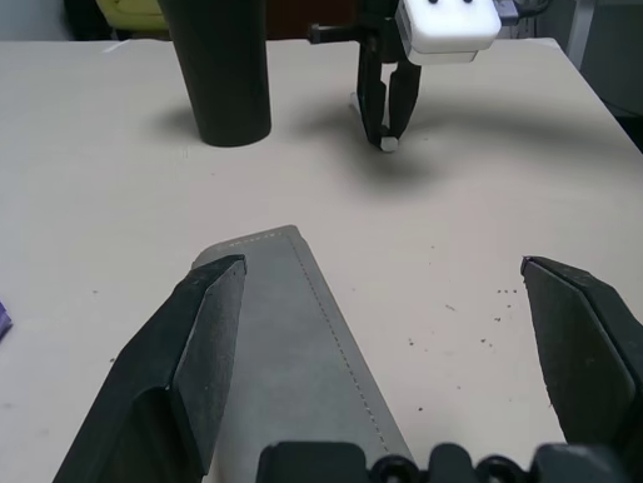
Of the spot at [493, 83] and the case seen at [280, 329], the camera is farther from the spot at [493, 83].
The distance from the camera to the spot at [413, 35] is 10.2 inches.
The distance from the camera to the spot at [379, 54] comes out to 13.1 inches.
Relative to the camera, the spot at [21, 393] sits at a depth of 8.6 inches.
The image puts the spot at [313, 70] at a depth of 22.5 inches.
